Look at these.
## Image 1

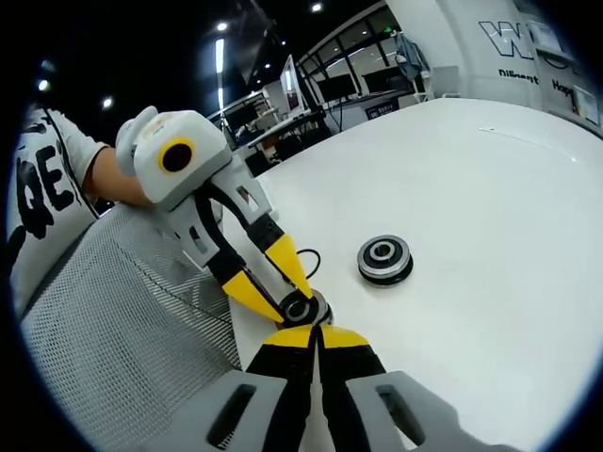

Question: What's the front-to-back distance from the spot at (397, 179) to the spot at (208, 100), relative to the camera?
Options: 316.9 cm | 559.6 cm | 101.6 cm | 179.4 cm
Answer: 316.9 cm

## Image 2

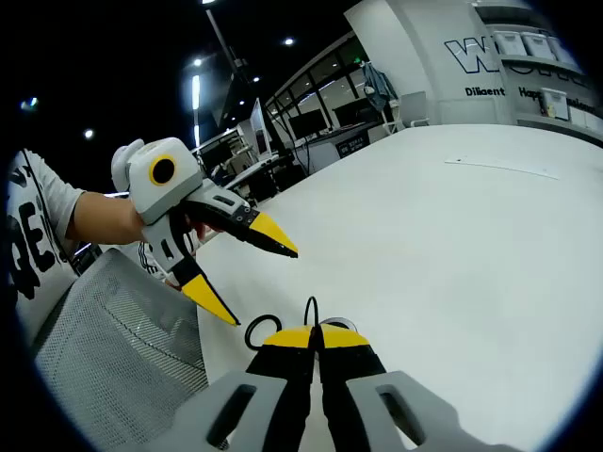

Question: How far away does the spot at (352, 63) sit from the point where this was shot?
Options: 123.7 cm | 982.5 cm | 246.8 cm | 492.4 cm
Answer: 246.8 cm

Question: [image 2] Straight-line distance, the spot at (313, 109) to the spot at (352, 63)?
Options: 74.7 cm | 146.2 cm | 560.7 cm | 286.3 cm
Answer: 146.2 cm

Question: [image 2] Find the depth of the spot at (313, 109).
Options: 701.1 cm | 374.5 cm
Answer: 374.5 cm

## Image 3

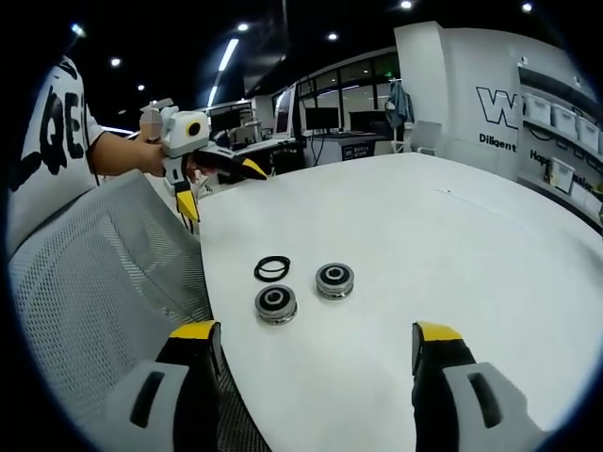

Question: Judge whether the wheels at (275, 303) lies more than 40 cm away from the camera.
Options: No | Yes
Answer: No

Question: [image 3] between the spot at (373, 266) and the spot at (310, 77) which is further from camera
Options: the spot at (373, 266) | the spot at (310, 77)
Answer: the spot at (310, 77)

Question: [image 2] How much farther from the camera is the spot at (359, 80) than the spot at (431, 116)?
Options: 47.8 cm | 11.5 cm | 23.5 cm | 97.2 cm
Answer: 97.2 cm

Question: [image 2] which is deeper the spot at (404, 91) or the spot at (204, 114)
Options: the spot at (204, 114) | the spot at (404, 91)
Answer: the spot at (204, 114)

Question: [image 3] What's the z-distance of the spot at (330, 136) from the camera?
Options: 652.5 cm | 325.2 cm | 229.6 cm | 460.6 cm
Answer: 229.6 cm

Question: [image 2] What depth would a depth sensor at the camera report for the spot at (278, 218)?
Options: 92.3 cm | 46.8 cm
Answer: 46.8 cm

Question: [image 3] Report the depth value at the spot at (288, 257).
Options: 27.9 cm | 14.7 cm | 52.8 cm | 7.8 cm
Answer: 27.9 cm

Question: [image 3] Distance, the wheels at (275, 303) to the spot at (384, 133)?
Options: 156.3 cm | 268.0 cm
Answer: 268.0 cm

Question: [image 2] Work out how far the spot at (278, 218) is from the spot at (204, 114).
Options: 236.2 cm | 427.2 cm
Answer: 427.2 cm

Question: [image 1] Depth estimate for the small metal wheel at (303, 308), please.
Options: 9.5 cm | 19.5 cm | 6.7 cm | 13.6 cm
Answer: 13.6 cm

